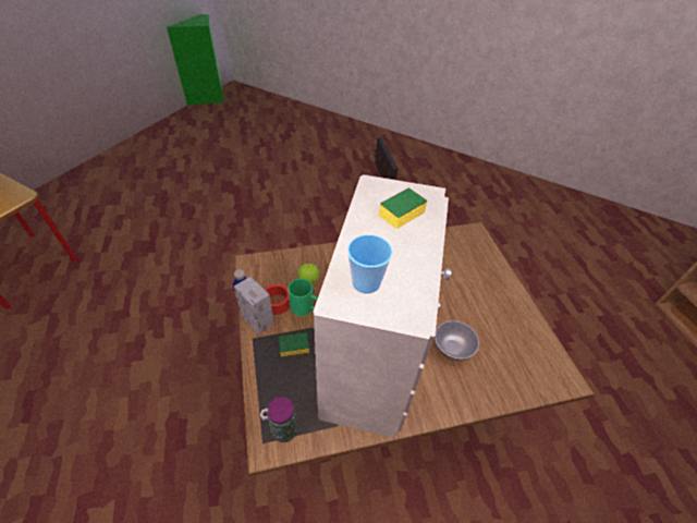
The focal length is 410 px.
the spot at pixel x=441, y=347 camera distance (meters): 1.3
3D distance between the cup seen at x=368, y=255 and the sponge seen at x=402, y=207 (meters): 0.2
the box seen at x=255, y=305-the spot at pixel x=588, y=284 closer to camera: box seen at x=255, y=305
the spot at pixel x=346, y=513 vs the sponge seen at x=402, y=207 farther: spot at pixel x=346, y=513
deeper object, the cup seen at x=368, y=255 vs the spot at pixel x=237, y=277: spot at pixel x=237, y=277
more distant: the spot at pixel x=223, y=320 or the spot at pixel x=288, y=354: spot at pixel x=223, y=320
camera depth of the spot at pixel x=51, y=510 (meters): 1.5
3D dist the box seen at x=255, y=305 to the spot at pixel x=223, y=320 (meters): 0.9
